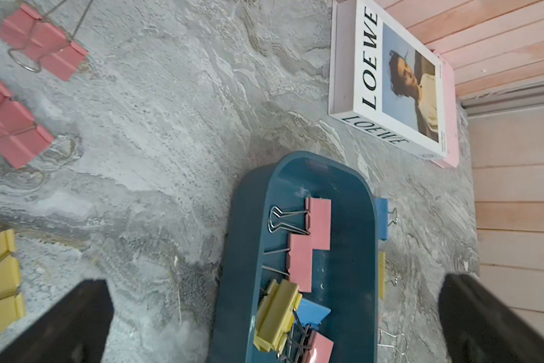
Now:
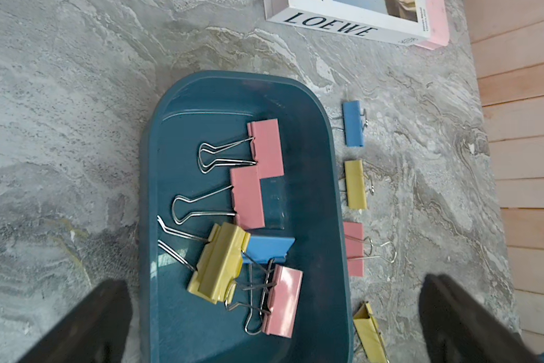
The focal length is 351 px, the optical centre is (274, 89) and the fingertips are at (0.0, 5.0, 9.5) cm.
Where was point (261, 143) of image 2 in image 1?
[315, 217]
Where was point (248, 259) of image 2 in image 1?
[296, 318]
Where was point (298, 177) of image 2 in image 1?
[339, 255]
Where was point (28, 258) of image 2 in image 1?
[145, 271]
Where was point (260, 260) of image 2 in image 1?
[302, 323]
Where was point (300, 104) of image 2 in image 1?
[353, 193]
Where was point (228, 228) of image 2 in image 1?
[289, 285]
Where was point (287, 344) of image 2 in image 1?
out of view
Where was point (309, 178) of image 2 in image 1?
[349, 258]
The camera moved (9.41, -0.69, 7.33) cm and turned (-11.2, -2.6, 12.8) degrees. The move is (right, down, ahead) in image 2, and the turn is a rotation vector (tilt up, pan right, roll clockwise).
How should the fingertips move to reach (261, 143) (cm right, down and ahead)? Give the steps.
Match in image 1: (315, 217)
Lens distortion: small
Corrected for the turn = (315, 217) rotated by (11.2, 2.6, -12.8) degrees = (348, 131)
Parallax in x = 348 - 261 = 87 px
Pixels from centre = 348 - 274 = 74 px
Depth = (focal length * move right - pixels from centre * move ahead) / parallax = (351 * 9.41 - 74 * 7.33) / 87 = (3302.91 - 542.42) / 87 = 2760.49 / 87 = 31.7 cm
Right of the camera ≈ -1.2 cm
Down from the camera ≈ 4.5 cm
Offset = (right, down, depth) - fingertips = (-1.2, 4.5, 31.7) - (0.0, 5.0, 9.5) = (-1.2, -0.5, 22.2) cm
Would closing now pinch that exact spot? no
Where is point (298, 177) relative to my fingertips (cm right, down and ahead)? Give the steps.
Match in image 1: (339, 255)
Lens distortion: small
Corrected for the turn = (339, 255) rotated by (11.2, 2.6, -12.8) degrees = (377, 160)
Parallax in x = 377 - 298 = 79 px
Pixels from centre = 377 - 274 = 103 px
Depth = (focal length * move right - pixels from centre * move ahead) / parallax = (351 * 9.41 - 103 * 7.33) / 79 = (3302.91 - 754.99) / 79 = 2547.92 / 79 = 32.3 cm
Right of the camera ≈ 2.2 cm
Down from the camera ≈ 7.5 cm
Offset = (right, down, depth) - fingertips = (2.2, 7.5, 32.3) - (0.0, 5.0, 9.5) = (2.2, 2.5, 22.8) cm
Would closing now pinch that exact spot? no
